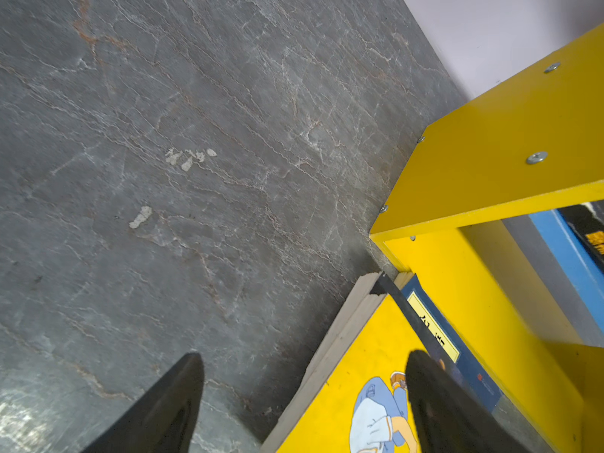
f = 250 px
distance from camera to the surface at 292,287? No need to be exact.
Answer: 22 centimeters
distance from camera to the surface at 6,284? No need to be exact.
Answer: 14 centimeters
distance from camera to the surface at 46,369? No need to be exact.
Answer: 14 centimeters
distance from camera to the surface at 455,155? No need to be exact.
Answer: 25 centimeters
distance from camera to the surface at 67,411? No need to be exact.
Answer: 14 centimeters
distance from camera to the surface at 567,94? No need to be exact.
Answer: 19 centimeters
